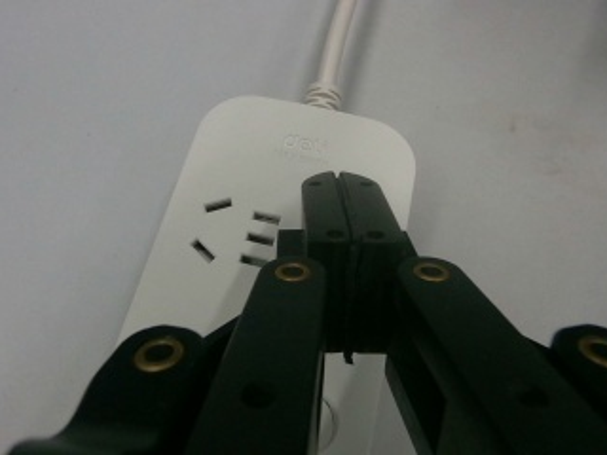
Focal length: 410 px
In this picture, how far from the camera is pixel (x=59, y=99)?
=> 16.8 cm
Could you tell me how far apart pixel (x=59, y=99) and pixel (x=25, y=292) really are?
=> 8.0 cm
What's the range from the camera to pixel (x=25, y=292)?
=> 14.0 cm
